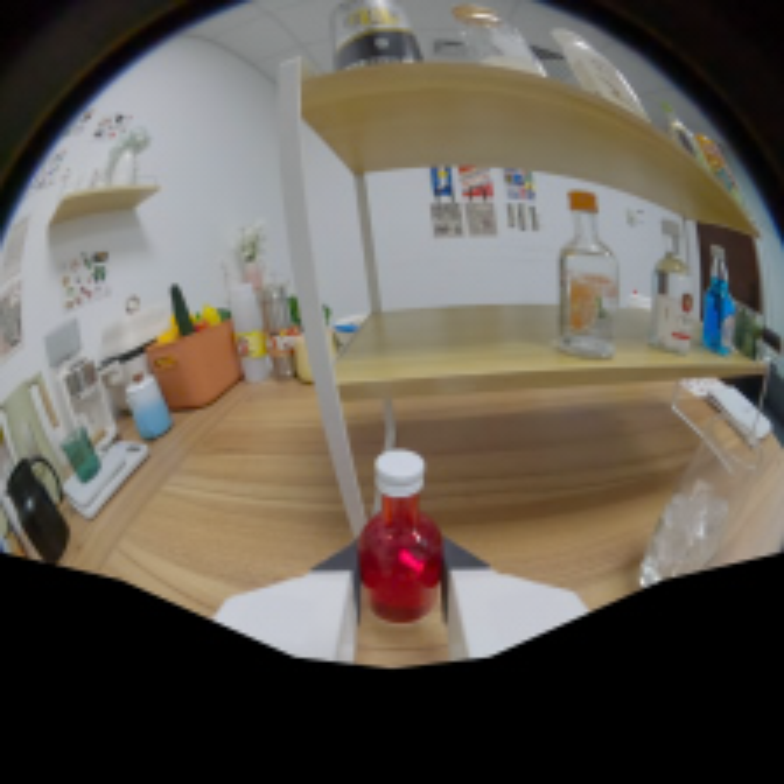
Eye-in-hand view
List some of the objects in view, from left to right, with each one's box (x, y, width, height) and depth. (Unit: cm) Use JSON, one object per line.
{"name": "blue white bottle", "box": [126, 374, 46, 67], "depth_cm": 41.5}
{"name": "brown storage basket", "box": [147, 318, 95, 92], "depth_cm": 49.9}
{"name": "flower vase", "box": [242, 259, 20, 35], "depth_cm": 118.3}
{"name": "clear glass bottle", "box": [262, 280, 32, 102], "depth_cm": 55.3}
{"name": "wooden wall shelf", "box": [336, 304, 427, 95], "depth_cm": 17.8}
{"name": "clear glass bottle", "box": [556, 192, 64, 168], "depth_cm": 12.6}

